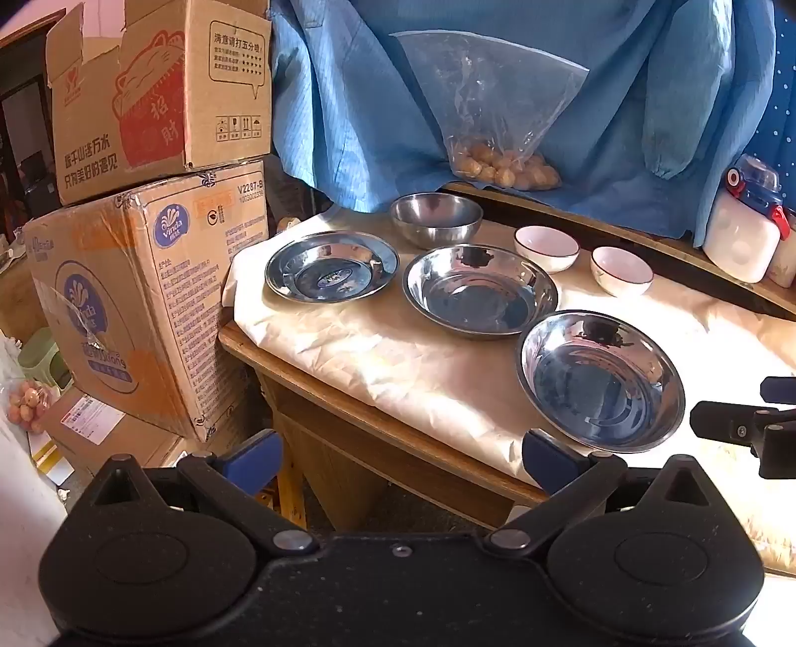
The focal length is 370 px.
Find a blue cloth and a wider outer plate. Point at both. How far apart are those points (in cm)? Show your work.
Blue cloth: pixel (354, 127), depth: about 43.2 cm
Wider outer plate: pixel (327, 266), depth: about 46.4 cm
Gap in the image plane: about 19.1 cm
Depth gap = 46.4 - 43.2 = 3.2 cm
Straight-line distance = sqrt(gap in the image plane^2 + depth gap^2) = sqrt(19.1^2 + 3.2^2) = 19.4 cm
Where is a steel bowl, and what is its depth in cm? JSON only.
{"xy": [595, 376], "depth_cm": 30.9}
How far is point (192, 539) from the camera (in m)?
0.053
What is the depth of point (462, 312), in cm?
38.5
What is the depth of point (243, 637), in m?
0.034
